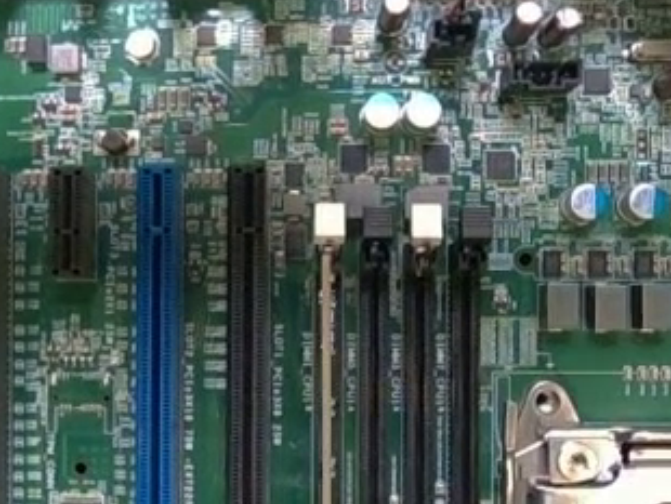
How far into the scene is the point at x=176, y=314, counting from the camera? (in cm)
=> approximately 19.5 centimeters
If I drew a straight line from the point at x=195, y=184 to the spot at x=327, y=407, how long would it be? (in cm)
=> approximately 6.1 centimeters
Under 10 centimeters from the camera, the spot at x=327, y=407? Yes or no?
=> no
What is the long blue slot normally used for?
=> Plugging in expansion cards
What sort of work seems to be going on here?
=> Computer motherboard assembly or inspection
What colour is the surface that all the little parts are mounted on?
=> The surface is green.
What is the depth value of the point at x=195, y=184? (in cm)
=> approximately 20.1 centimeters
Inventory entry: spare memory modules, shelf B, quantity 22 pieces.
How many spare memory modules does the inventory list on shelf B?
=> The inventory lists 22 pieces on shelf B.
